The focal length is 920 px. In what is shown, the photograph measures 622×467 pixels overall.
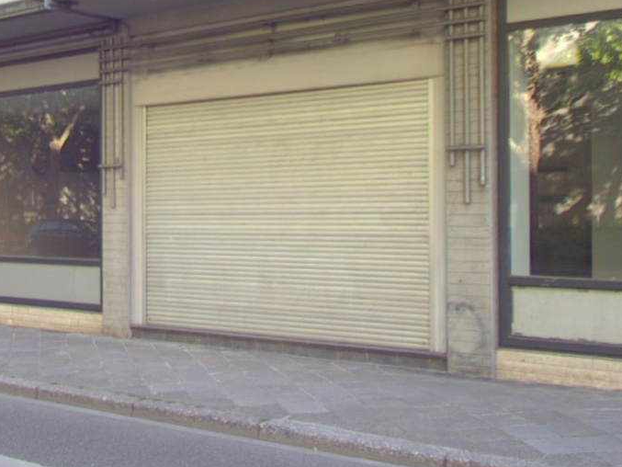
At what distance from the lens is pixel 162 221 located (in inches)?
398

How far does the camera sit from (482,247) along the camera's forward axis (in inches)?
332

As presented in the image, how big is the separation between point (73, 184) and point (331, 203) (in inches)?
513

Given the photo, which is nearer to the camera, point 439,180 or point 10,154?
point 439,180

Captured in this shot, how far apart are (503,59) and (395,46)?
954 millimetres

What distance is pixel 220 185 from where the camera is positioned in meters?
9.75

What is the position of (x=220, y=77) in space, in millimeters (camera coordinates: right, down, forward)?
(-960, -1605, 9754)

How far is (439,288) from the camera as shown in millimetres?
8708

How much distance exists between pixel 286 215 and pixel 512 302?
223 centimetres

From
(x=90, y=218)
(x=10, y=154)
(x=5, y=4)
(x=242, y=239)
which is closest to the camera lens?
(x=242, y=239)

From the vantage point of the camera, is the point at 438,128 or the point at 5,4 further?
the point at 5,4

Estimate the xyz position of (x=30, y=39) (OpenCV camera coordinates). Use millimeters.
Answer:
(-3428, -2347, 10903)

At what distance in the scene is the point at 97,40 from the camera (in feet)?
34.0

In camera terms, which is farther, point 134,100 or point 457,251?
point 134,100

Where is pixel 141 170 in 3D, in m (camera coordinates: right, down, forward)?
(-1.91, -0.69, 10.27)

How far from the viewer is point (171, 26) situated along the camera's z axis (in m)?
9.90

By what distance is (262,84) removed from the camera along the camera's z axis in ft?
31.1

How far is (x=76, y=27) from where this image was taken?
10486 millimetres

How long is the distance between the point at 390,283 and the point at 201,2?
3.38 meters

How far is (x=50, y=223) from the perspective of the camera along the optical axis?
20.2 m

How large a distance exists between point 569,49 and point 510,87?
589 mm

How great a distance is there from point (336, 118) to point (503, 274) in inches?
81.7

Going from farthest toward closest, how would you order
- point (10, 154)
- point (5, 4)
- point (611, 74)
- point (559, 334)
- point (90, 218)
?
point (90, 218) → point (10, 154) → point (611, 74) → point (5, 4) → point (559, 334)
